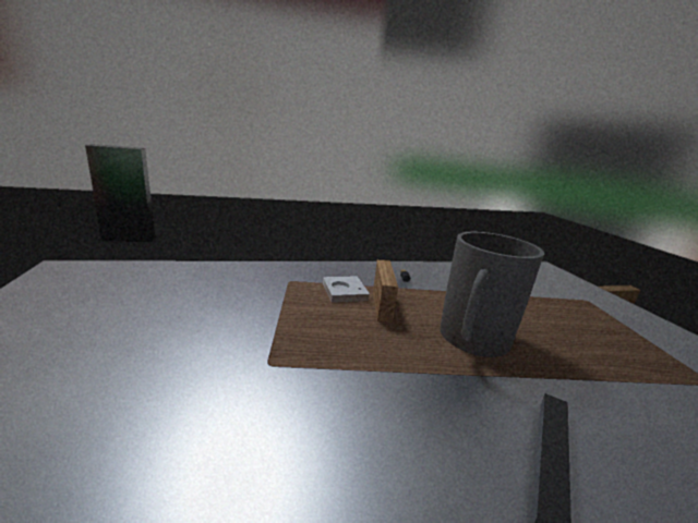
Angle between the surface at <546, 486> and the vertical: 90 degrees
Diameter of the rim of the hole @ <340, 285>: 28 mm
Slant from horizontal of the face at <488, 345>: 87 degrees
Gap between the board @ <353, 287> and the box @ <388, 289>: 8 mm
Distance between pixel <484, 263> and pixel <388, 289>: 120 mm
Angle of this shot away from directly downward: 69 degrees
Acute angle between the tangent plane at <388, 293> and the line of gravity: 0 degrees
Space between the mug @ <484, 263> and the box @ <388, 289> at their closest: 59 mm
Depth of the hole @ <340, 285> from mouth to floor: 7 mm
